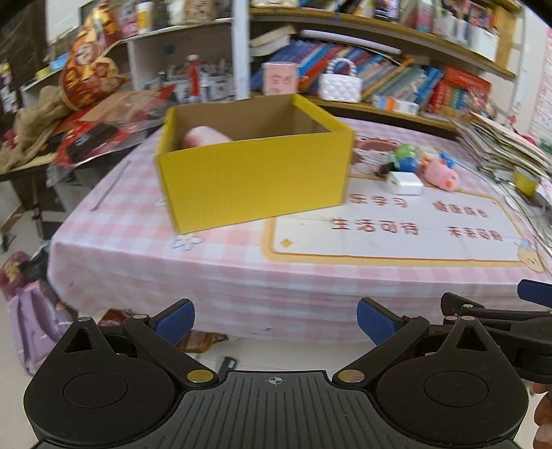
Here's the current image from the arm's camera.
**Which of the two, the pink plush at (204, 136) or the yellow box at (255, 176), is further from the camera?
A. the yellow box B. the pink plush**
B. the pink plush

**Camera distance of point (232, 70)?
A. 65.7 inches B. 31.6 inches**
B. 31.6 inches

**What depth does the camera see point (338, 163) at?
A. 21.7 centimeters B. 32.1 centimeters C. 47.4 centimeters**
B. 32.1 centimeters

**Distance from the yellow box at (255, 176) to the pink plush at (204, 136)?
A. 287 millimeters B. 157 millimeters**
B. 157 millimeters

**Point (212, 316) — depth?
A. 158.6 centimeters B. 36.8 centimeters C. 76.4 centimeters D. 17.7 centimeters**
B. 36.8 centimeters

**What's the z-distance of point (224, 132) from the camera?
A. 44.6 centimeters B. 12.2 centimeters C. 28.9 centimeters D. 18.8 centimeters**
A. 44.6 centimeters

